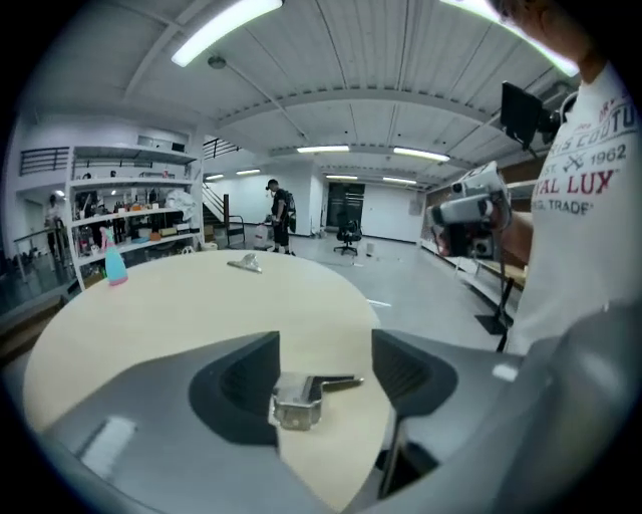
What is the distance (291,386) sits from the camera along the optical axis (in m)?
0.172

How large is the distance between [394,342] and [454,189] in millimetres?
284

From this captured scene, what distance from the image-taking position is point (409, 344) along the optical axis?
62mm

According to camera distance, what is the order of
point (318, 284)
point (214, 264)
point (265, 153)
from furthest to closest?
point (265, 153)
point (214, 264)
point (318, 284)

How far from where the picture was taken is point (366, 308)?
1.224ft

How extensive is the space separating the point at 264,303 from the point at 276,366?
0.307 meters

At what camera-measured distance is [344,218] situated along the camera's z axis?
376.5cm

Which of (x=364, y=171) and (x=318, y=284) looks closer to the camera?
(x=318, y=284)

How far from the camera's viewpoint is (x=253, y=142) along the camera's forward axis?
3229mm

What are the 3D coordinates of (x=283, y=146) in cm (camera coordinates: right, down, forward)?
(-111.4, -311.5, 362.5)

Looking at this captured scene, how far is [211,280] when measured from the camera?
0.434m

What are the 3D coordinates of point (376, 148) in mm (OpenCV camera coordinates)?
(1362, -2772, 3250)

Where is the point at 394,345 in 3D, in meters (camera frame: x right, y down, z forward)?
(0.037, 0.047, 0.068)

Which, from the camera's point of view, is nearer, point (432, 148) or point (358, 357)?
point (358, 357)

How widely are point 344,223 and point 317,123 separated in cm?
235.2

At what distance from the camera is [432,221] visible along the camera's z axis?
16.5cm

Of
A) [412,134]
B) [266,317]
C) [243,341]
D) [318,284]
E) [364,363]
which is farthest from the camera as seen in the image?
[412,134]

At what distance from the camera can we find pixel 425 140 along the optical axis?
244.4cm

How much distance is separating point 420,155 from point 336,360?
3.869 meters

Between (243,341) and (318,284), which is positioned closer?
(243,341)

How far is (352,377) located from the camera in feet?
0.607

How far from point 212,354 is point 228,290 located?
419mm

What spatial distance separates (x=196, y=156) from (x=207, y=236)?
1.663 metres
